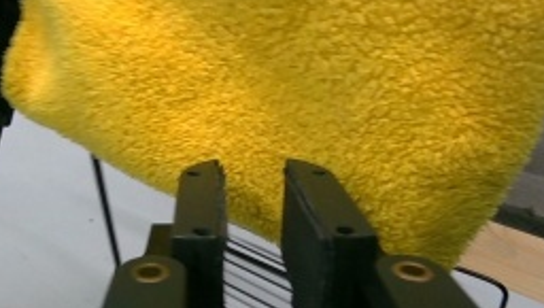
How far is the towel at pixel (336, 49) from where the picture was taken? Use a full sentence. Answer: The depth of the towel at pixel (336, 49) is 119 millimeters.
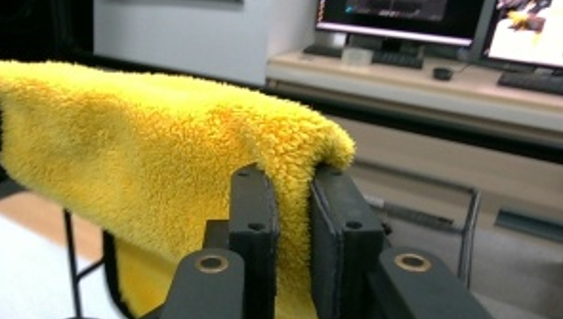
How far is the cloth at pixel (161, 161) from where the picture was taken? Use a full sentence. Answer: The depth of the cloth at pixel (161, 161) is 142 millimeters.
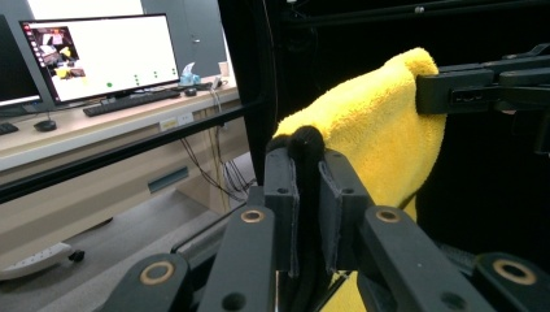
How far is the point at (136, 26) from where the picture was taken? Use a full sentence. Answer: The depth of the point at (136, 26) is 1427 millimeters.
